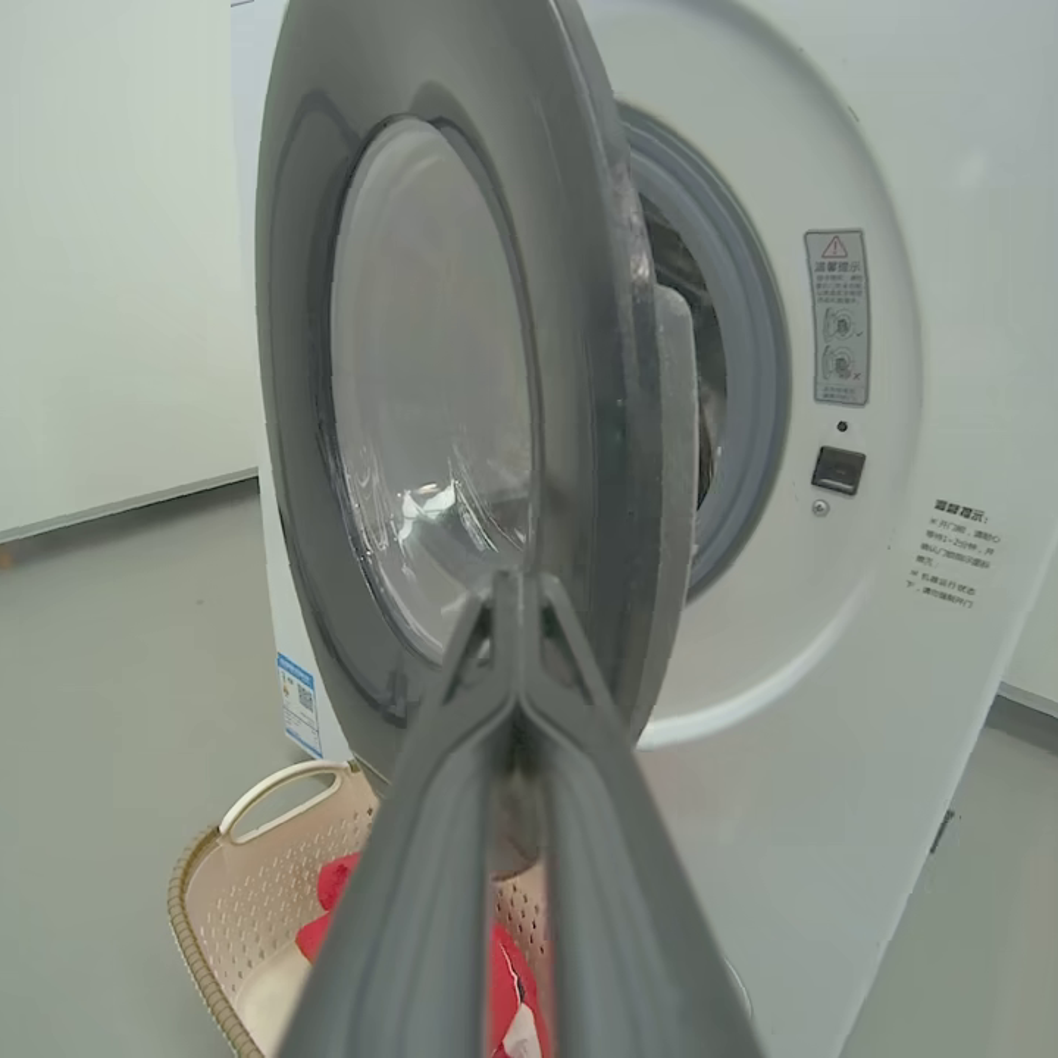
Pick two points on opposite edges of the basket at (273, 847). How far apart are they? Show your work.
Actual size ≈ 19.1 cm
Edges: (206, 1004), (310, 762)
Size in pixels = √((310 - 206)² + (1004 - 762)²) = 263 px
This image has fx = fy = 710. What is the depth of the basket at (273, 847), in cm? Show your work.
Distance from the camera = focal length · actual size / size in pixels = 710 · 19.1 / 263 = 51.6 cm
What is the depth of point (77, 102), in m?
1.043
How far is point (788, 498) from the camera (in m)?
0.376
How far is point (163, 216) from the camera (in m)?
1.169
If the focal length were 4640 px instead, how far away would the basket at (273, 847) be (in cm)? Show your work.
Distance from the camera = focal length · actual size / size in pixels = 4640 · 19.1 / 263 = 337.0 cm
